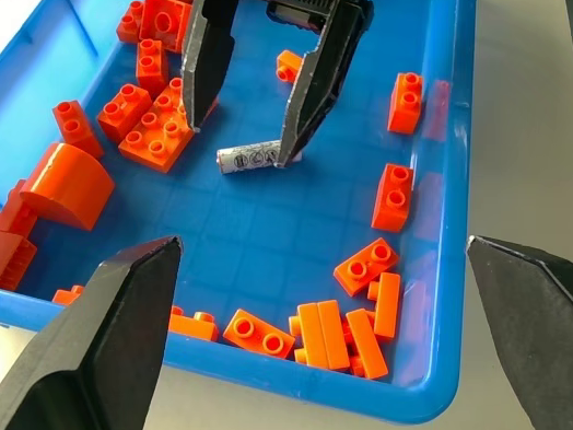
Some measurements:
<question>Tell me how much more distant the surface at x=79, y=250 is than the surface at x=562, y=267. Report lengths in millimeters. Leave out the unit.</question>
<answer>143</answer>
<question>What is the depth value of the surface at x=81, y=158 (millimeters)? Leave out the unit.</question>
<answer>208</answer>
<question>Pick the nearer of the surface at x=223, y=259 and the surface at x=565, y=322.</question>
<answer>surface at x=565, y=322</answer>
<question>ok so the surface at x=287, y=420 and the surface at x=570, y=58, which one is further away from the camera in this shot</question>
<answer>surface at x=570, y=58</answer>
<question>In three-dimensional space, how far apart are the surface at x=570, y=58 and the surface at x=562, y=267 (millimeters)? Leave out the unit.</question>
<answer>285</answer>
